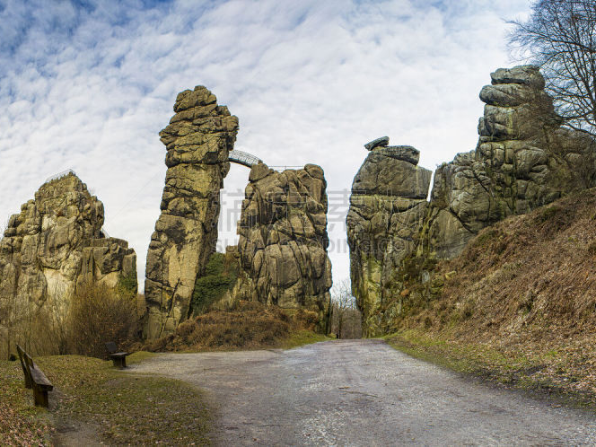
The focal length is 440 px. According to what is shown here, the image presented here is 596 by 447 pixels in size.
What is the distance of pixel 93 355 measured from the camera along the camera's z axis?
67.1 ft

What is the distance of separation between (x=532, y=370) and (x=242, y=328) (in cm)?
1850

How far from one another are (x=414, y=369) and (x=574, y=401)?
512 cm

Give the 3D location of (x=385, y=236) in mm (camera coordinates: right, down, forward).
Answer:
(8505, 1255, 42233)

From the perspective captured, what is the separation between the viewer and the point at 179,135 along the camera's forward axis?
51646mm

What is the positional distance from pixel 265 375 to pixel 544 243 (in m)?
14.5

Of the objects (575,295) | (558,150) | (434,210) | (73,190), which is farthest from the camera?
(73,190)

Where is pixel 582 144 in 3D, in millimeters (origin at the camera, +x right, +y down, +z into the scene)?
(17432, -4864, 26110)

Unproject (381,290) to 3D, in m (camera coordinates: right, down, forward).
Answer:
(7.88, 6.26, 40.82)

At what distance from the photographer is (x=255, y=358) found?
17.7 m

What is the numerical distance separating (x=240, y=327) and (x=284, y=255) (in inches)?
864

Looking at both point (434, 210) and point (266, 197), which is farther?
point (266, 197)

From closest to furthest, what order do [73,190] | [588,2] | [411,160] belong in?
[588,2] → [411,160] → [73,190]

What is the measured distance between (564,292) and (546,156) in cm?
2489

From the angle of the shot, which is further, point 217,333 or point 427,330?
point 217,333

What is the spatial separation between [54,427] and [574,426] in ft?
22.8

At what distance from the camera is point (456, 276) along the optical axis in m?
24.9

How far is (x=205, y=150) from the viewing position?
164 feet

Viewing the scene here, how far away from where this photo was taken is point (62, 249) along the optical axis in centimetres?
4958

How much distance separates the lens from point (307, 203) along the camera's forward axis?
50093 mm

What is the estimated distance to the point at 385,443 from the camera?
16.9 ft

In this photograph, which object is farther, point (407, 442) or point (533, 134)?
point (533, 134)

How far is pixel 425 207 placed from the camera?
4015 cm
